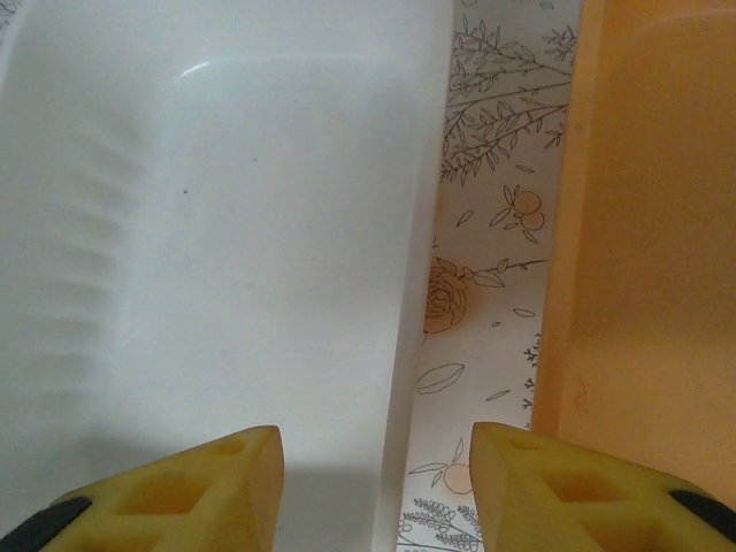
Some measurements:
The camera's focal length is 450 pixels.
**Which sits closer to the camera, the orange tray at pixel (656, 230) or the white tray at pixel (230, 230), in this frame?**
the orange tray

**Which sits closer to the camera, the surface at (510, 516) or the surface at (78, 481), in this frame?**
the surface at (510, 516)

**Which sits closer to the camera, the surface at (323, 355) or the surface at (222, 135), in this frame?**
the surface at (323, 355)

**how far away is the surface at (54, 296) from the camera in this shot
Answer in mm.**
164 mm

